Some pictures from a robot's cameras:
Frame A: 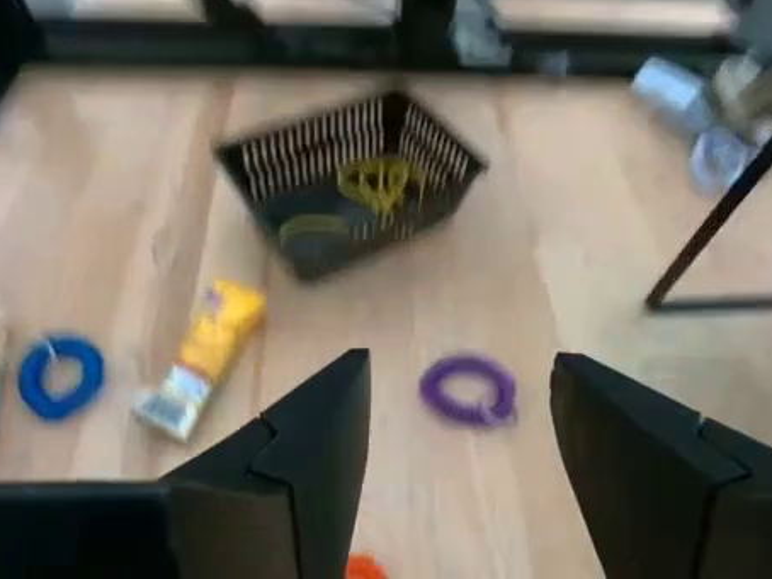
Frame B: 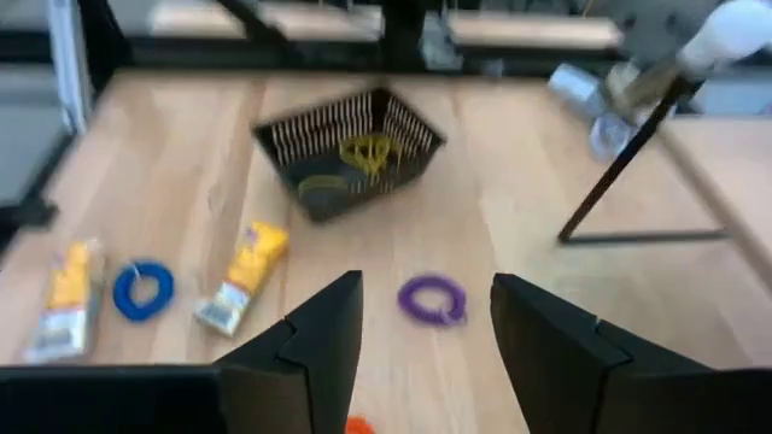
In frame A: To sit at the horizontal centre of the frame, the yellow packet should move right.
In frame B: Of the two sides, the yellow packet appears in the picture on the left.
